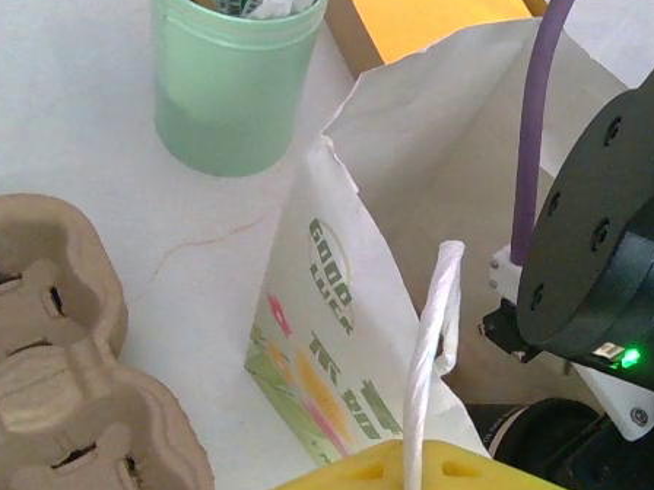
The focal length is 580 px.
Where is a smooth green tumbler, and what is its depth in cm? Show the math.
Pixel: (229, 72)
Edges: (153, 46), (301, 85)
Apparent size = √((301 − 153)² + (85 − 46)²) = 153 px
True size ≈ 9.3 cm
Distance = focal length × true size / apparent size = 580 × 9.3 / 153 = 35.3 cm
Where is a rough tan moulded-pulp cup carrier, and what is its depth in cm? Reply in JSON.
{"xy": [73, 470], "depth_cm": 29.5}
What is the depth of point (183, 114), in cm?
38.3
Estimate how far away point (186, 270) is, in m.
0.398
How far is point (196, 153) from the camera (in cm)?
41.6
